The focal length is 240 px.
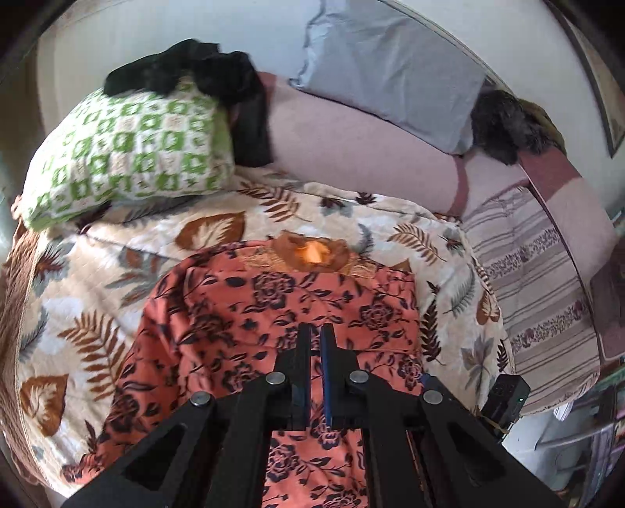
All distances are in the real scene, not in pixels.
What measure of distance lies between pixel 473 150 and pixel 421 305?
0.73 m

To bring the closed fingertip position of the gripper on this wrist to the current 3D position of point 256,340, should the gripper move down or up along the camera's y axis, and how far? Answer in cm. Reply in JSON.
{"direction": "down", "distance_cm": 7.4}

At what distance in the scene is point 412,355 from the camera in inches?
16.47

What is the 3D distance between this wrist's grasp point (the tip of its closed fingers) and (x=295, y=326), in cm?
25.6

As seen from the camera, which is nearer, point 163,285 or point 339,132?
point 163,285

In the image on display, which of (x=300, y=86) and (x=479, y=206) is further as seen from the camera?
(x=479, y=206)

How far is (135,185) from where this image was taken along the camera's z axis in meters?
0.33

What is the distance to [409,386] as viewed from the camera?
0.39 metres

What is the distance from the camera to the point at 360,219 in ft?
1.91

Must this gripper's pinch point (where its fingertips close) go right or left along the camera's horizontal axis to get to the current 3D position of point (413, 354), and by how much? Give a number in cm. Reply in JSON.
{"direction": "right", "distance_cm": 19.9}

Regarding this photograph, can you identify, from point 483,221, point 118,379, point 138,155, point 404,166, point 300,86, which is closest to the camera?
point 118,379

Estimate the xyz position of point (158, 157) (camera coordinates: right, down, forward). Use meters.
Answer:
(-0.266, -0.193, 0.320)

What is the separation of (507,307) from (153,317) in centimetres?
90.7

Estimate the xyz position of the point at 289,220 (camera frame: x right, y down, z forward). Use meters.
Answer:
(-0.048, -0.105, 0.513)

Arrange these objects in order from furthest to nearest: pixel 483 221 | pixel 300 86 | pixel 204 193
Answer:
pixel 483 221 > pixel 300 86 > pixel 204 193

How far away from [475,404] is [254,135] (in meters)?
0.82

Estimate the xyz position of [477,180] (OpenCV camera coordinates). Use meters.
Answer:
(0.638, -0.339, 0.711)

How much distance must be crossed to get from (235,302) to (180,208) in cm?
23.9

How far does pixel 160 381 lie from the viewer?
0.25 m

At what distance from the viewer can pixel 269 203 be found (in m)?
0.51

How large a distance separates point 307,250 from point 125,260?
0.35m

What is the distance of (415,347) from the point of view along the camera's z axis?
414mm

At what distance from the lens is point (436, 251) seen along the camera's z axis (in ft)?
2.05

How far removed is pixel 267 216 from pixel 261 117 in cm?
23.1

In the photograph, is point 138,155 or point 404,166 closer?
point 138,155

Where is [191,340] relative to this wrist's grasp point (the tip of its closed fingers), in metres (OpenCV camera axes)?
(-0.158, 0.060, 0.147)

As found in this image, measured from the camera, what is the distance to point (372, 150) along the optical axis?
0.56 meters
